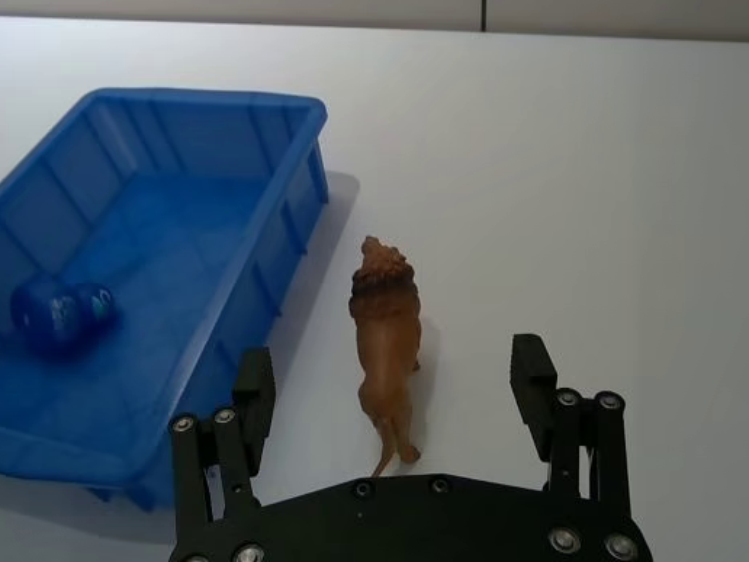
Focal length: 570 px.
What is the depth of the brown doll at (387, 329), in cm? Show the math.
True span ≈ 10.4 cm
Endpoints: (377, 239), (402, 461)
Span in pixels = √((402 - 377)² + (461 - 239)²) = 223 px
Distance = focal length × true span / span in pixels = 570 × 10.4 / 223 = 26.6 cm
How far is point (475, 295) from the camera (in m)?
0.334
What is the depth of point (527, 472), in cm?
26.3
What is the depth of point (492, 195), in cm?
38.9
